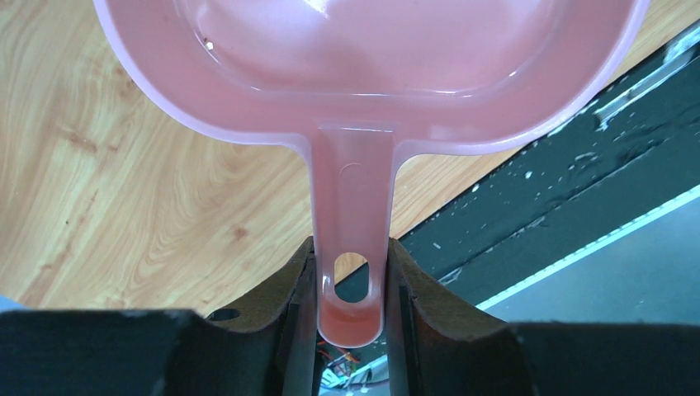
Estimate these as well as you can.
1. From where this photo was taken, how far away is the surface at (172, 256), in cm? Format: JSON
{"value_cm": 40.2}
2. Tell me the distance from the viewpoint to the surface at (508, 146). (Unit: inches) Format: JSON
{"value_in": 3.9}
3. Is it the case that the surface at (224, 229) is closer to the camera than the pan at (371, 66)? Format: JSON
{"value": false}
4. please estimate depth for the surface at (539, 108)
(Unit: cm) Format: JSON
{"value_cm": 10.0}
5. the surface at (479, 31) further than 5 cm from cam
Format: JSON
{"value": true}
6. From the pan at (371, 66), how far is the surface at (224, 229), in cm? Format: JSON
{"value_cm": 30.1}
